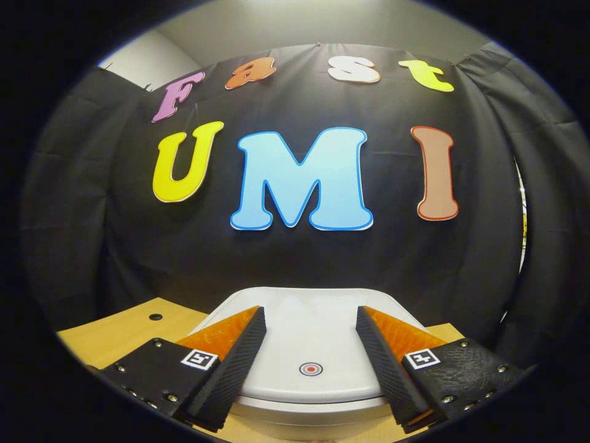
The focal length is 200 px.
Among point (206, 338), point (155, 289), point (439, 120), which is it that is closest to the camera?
point (206, 338)

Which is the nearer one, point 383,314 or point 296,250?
point 383,314

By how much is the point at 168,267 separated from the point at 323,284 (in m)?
0.52

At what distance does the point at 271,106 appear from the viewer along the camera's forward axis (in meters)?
0.49

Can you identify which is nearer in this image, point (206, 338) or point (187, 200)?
point (206, 338)

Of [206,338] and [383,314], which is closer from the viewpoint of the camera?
[206,338]

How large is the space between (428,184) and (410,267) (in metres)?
0.25

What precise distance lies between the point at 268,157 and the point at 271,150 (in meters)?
0.03

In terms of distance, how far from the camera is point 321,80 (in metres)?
0.47

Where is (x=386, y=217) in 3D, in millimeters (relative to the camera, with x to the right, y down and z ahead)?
(213, -12, 422)

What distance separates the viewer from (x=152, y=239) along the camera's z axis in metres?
0.55

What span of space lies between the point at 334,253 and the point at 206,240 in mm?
345

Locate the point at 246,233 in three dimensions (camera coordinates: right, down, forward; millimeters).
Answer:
(-122, 33, 476)

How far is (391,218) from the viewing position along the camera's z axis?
42.1 centimetres

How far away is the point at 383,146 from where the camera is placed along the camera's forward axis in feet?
1.39

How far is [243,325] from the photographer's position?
0.11 meters

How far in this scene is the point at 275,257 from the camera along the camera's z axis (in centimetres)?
46.5

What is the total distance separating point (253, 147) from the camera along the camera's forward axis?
478 mm

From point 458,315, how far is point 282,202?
2.295 feet

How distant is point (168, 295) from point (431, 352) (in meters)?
0.82

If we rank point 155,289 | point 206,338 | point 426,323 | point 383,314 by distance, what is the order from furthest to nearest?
point 155,289
point 426,323
point 383,314
point 206,338

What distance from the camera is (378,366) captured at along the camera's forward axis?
0.07 meters

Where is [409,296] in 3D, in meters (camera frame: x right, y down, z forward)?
(0.318, 0.240, 0.441)
